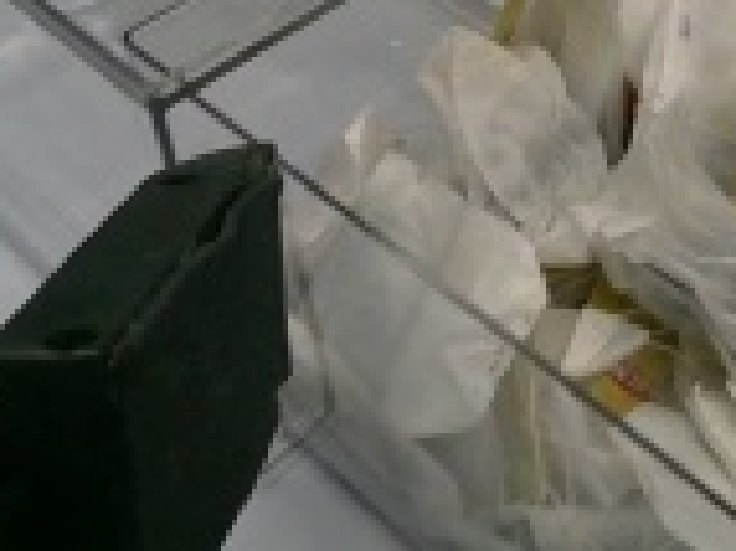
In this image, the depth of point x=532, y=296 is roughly 0.190 m.
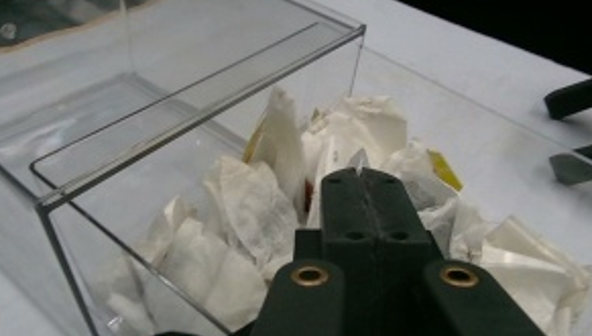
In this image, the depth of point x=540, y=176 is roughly 0.185 m.
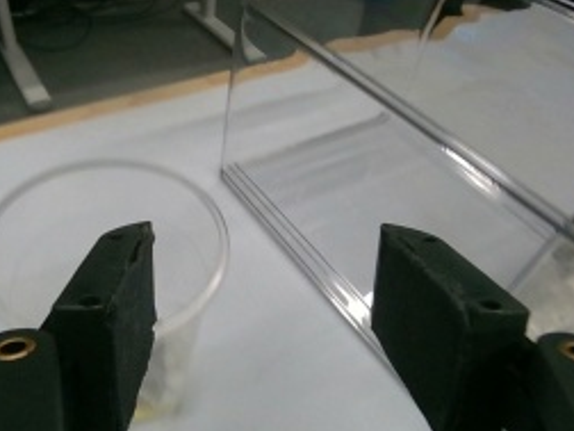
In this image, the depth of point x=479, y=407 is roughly 0.077 m.
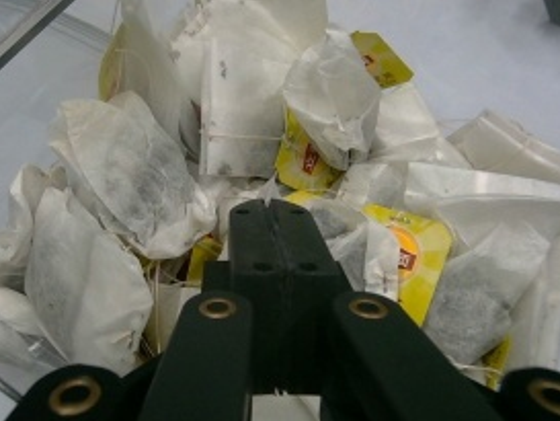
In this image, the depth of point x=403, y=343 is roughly 0.066 m.
